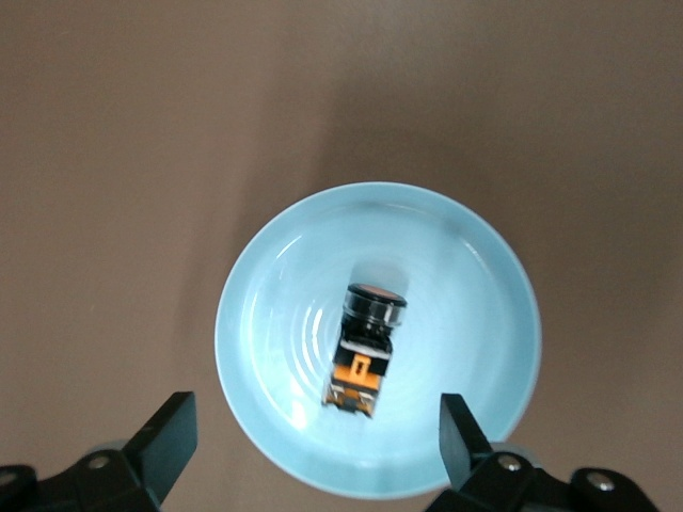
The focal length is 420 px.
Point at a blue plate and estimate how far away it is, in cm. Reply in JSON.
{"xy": [403, 239], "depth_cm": 24.0}
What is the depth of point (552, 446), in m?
0.259
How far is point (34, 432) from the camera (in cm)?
26.9
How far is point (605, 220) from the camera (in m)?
0.243
